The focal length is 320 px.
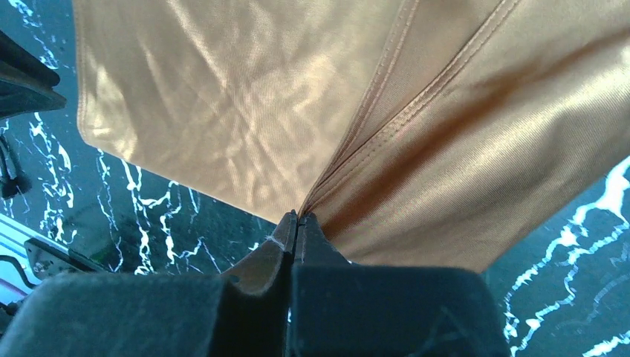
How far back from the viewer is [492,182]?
17.0 centimetres

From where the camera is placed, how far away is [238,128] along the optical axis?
0.775ft

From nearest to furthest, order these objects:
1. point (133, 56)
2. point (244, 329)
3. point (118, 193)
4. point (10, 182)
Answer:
point (244, 329)
point (133, 56)
point (118, 193)
point (10, 182)

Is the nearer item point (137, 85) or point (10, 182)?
point (137, 85)

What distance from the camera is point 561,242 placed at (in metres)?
0.190

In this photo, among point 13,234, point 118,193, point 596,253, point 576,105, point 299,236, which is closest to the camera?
point 299,236

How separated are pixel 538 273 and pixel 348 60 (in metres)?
0.178

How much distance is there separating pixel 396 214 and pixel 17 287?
54.6 centimetres

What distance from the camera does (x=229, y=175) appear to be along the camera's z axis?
25.6 centimetres

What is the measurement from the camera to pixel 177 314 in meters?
0.031

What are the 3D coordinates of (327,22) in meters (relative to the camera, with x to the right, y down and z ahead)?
(0.007, -0.092, 0.186)

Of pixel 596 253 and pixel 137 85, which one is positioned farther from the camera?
pixel 137 85

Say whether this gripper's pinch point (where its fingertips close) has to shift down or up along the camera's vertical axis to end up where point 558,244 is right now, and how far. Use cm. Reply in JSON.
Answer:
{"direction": "down", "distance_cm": 2.0}

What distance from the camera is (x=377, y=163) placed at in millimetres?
187

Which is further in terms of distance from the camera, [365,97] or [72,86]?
[72,86]

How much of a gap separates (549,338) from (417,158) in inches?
6.32

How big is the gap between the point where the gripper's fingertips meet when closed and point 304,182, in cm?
8.6

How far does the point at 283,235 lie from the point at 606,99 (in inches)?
6.22

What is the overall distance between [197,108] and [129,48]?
0.070 metres

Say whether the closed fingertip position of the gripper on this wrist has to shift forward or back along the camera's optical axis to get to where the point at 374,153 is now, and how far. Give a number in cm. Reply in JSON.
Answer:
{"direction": "forward", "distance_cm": 3.8}

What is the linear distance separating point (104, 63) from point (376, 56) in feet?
0.723

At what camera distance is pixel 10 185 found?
38.1cm

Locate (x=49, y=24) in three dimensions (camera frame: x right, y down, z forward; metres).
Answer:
(-0.220, -0.130, 0.264)

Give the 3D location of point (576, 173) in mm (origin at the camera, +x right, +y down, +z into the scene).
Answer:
(136, -4, 166)

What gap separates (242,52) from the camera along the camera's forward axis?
0.696 feet

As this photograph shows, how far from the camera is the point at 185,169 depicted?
271 millimetres

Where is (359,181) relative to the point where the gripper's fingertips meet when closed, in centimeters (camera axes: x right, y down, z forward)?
(3.4, -1.8, 4.1)
